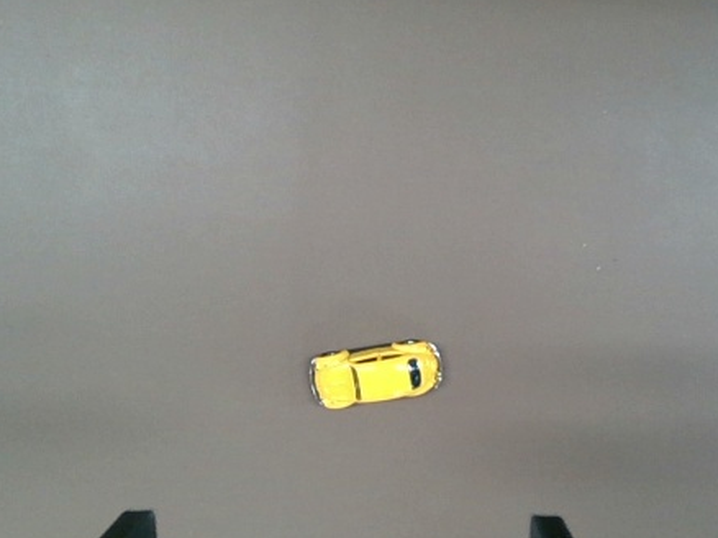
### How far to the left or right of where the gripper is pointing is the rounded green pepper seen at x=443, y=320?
Not visible.

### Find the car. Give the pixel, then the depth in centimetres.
x=376, y=374, 51.8 cm

